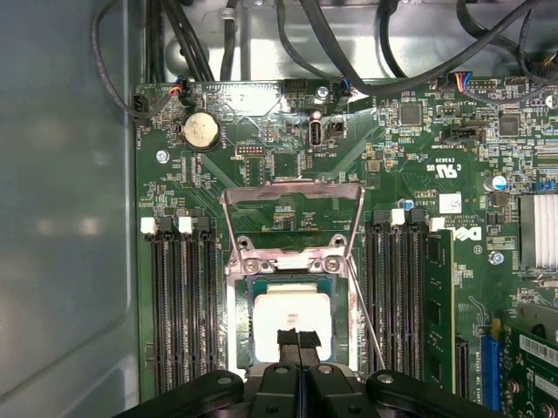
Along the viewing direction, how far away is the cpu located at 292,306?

Around 19.6 centimeters.

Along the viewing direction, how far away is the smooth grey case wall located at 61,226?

Around 13.9 centimeters.

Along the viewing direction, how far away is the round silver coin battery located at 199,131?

Around 19.9 centimeters.

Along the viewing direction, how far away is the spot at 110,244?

Around 17.9 centimeters.

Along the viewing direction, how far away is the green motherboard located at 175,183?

Around 20.5 centimeters.

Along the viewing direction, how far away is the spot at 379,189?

Around 20.5 centimeters.

